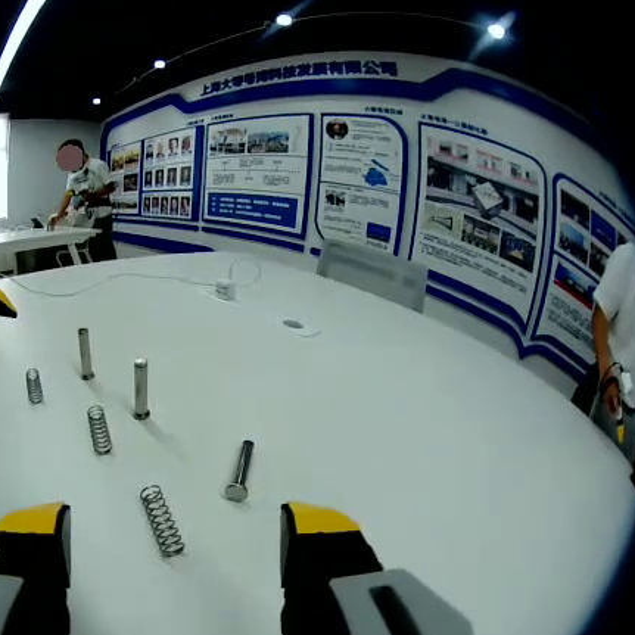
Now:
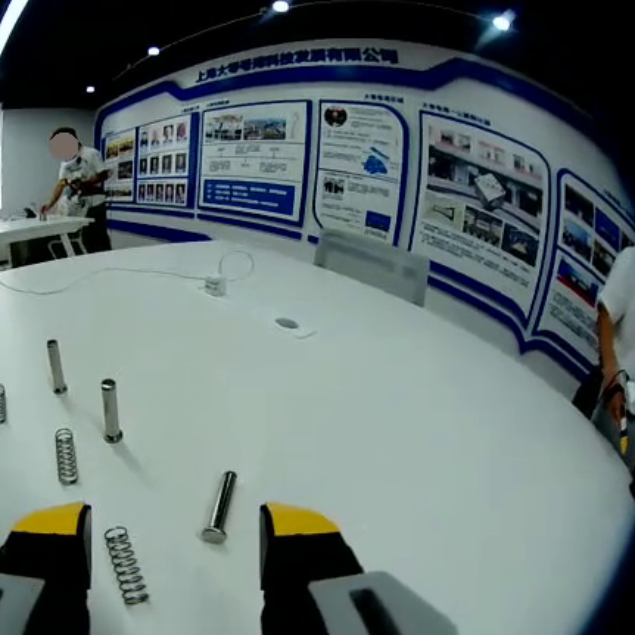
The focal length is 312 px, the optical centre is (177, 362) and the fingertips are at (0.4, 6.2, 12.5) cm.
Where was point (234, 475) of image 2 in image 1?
[251, 444]
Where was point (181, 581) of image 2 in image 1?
[210, 534]
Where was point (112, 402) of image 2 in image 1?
[143, 384]
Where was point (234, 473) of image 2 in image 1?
[251, 442]
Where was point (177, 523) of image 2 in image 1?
[203, 485]
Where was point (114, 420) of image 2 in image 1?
[143, 400]
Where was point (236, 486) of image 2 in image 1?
[253, 453]
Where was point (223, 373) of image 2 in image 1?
[237, 364]
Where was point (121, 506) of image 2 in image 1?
[152, 471]
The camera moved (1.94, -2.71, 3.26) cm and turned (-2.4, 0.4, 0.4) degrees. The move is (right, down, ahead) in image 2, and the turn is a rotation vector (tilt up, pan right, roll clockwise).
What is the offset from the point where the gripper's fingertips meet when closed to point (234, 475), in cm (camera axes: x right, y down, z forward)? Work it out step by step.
In image 1: (251, 444)
Lens distortion: too large to triangulate
Depth ≈ 22.3 cm
Right of the camera ≈ 4.4 cm
Down from the camera ≈ 8.6 cm
Offset = (right, down, depth) - fingertips = (4.4, 8.6, 22.3) - (0.4, 6.2, 12.5) = (4.0, 2.4, 9.8) cm
Is that point where the fingertips would close? no
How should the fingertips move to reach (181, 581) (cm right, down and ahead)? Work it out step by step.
In image 1: (210, 534)
Lens distortion: too large to triangulate
Depth ≈ 15.6 cm
Right of the camera ≈ 0.3 cm
Down from the camera ≈ 13.3 cm
Offset = (right, down, depth) - fingertips = (0.3, 13.3, 15.6) - (0.4, 6.2, 12.5) = (-0.1, 7.1, 3.1) cm
Is that point where the fingertips would close? no
